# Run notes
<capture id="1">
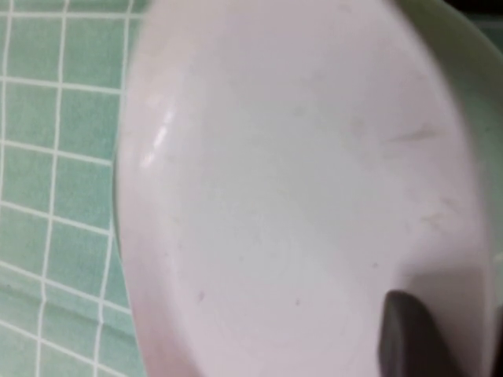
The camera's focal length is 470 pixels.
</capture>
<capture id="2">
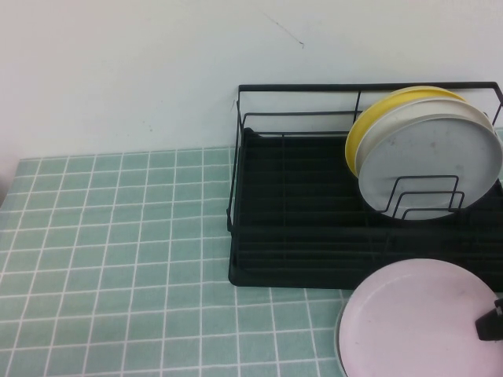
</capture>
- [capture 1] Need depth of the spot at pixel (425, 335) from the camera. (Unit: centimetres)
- 9.1 centimetres
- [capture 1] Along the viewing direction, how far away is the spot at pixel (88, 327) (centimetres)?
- 31.7 centimetres
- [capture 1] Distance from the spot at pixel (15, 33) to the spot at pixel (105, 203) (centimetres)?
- 13.6 centimetres
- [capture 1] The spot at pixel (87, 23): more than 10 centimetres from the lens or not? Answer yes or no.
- Yes
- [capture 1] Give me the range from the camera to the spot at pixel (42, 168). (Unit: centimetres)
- 32.3 centimetres
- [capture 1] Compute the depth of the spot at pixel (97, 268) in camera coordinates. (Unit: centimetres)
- 30.7 centimetres
